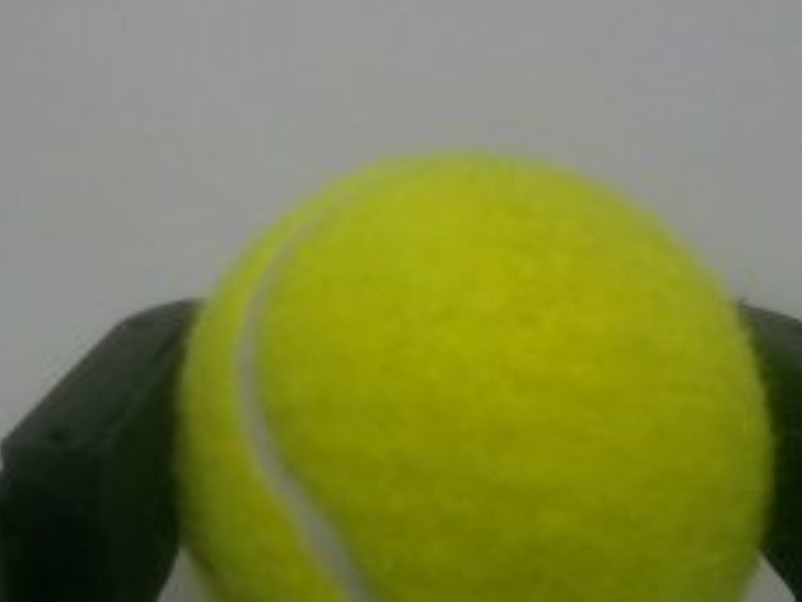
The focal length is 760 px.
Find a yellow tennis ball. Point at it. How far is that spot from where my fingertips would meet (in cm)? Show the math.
Where the fingertips would meet: pixel (451, 341), depth ≈ 11.2 cm
Yellow tennis ball: pixel (478, 446), depth ≈ 7.0 cm
Ahead = object depth - fingertip depth = 7.0 - 11.2 = -4.2 cm
Right of the fingertips ≈ -0.1 cm
Down from the fingertips ≈ 0.7 cm
Distance = sqrt(ahead^2 + right^2 + down^2) = sqrt((-4.2)^2 + (-0.1)^2 + 0.7^2) = 4.3 cm
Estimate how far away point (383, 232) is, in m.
0.078
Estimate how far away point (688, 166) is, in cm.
18.6
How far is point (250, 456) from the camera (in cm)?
7.4
